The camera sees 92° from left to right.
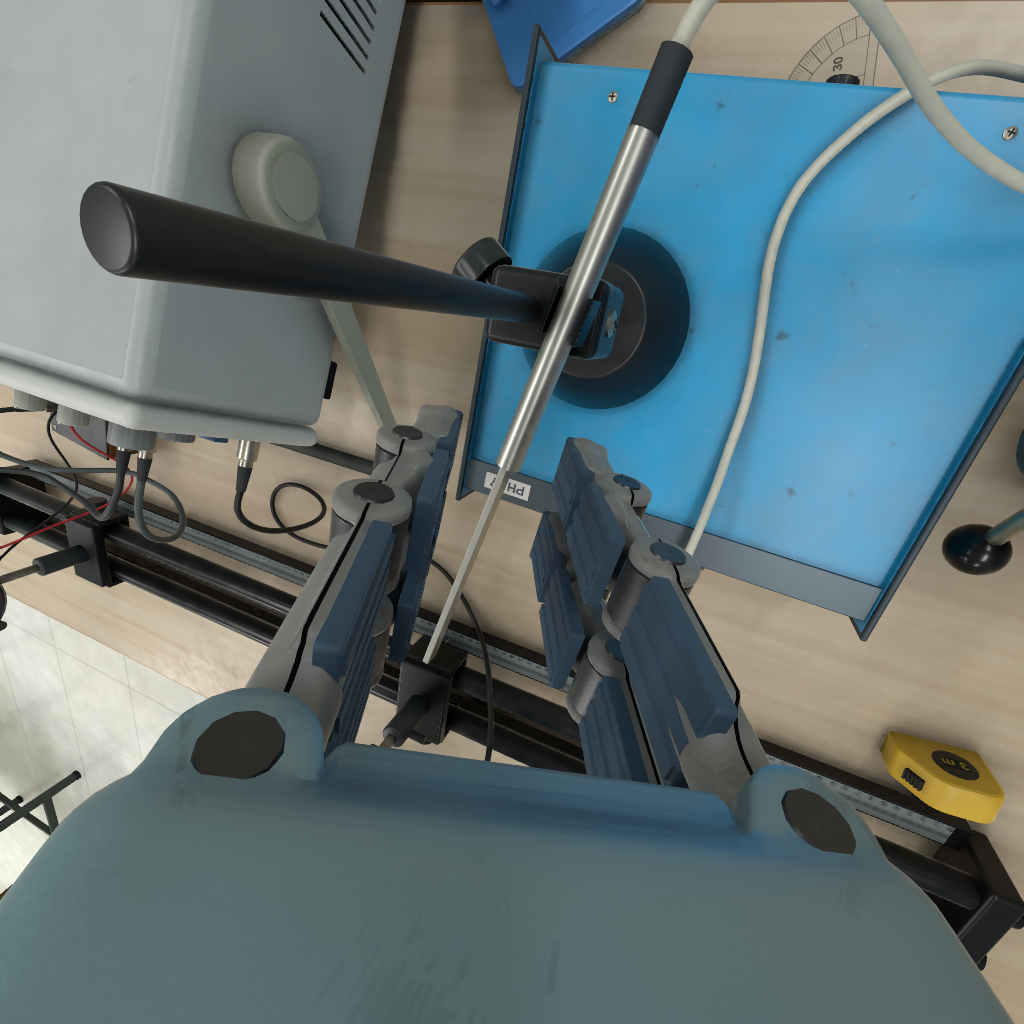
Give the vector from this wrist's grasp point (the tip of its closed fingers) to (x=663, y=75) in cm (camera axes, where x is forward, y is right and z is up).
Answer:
(-1.1, 4.6, 12.4)

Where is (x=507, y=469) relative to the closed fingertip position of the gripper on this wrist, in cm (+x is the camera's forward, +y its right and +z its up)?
(4.3, 0.2, 1.8)

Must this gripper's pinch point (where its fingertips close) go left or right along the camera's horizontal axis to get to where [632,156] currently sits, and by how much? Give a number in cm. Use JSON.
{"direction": "right", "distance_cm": 4.0}

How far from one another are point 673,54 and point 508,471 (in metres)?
0.134

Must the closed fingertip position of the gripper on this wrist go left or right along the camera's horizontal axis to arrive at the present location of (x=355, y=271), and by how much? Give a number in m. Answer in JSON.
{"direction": "left", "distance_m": 0.024}

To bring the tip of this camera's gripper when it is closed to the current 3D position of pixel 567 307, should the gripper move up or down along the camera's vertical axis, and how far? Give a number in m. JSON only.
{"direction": "up", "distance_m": 0.071}

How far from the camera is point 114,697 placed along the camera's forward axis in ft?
8.908

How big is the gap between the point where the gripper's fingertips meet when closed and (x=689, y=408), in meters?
0.198

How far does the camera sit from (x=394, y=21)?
340 mm

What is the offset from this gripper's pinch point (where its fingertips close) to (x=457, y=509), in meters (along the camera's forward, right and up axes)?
(0.369, -0.054, 0.004)

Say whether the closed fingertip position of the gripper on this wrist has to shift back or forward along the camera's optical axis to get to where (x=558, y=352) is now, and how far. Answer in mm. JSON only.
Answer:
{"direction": "forward", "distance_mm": 23}

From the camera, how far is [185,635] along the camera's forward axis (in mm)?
770

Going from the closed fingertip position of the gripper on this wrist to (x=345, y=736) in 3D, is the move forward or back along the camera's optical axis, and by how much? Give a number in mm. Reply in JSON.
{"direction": "back", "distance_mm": 66}

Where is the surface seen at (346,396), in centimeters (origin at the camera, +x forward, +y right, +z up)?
(52.5, -17.7, 12.4)

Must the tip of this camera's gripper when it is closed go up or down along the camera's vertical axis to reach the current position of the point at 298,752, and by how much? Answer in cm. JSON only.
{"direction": "down", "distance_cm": 2.2}

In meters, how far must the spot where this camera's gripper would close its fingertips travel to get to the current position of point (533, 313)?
0.079

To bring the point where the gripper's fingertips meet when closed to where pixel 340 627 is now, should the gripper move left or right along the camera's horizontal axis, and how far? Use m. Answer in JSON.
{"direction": "left", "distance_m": 0.018}

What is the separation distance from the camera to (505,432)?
1.139 ft
